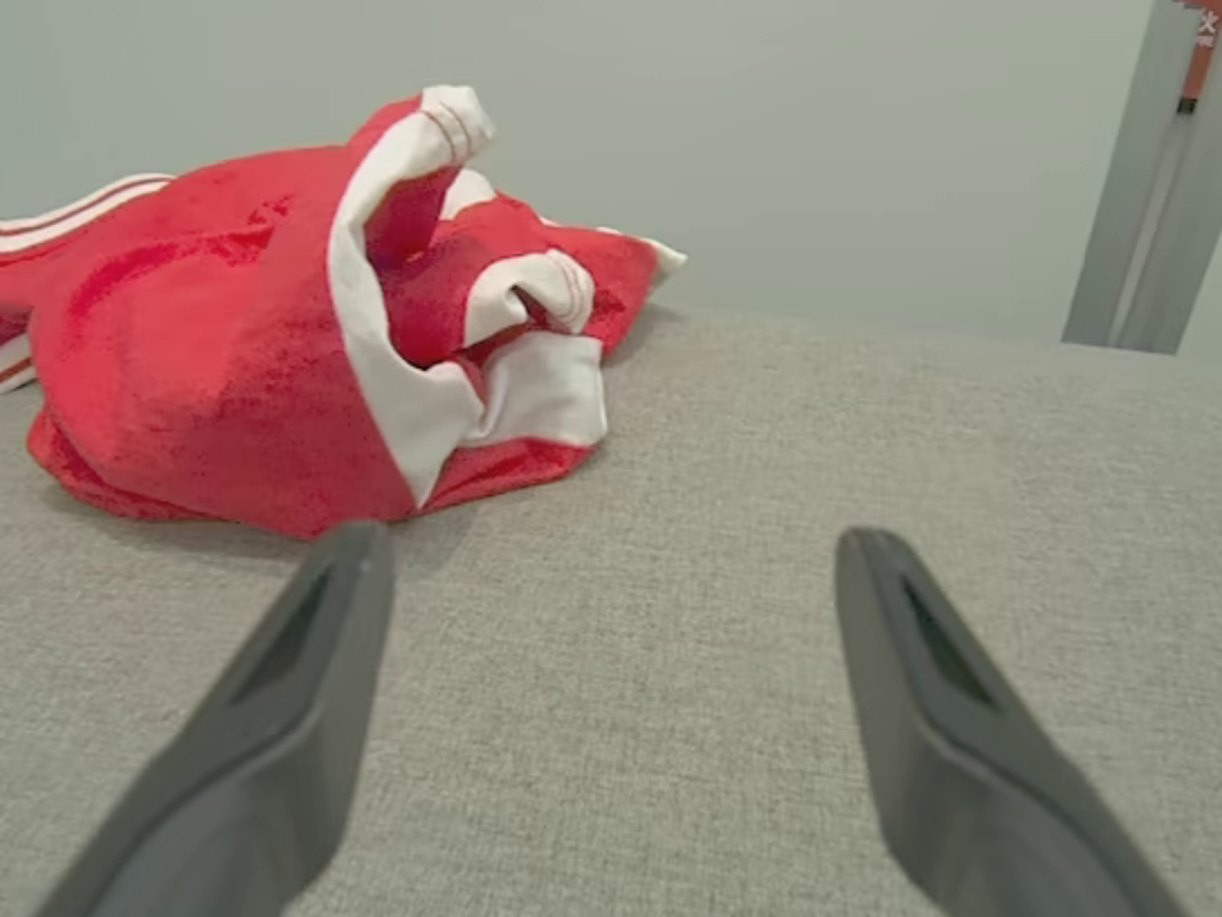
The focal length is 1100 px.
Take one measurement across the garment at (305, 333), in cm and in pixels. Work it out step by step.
True span ~ 22.1 cm
Edges: (44, 404), (649, 241)
Span in the image = sqrt((649 - 44)**2 + (404 - 241)**2) = 627 px
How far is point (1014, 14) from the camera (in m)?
0.667
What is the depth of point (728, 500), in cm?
33.5
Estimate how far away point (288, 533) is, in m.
0.305
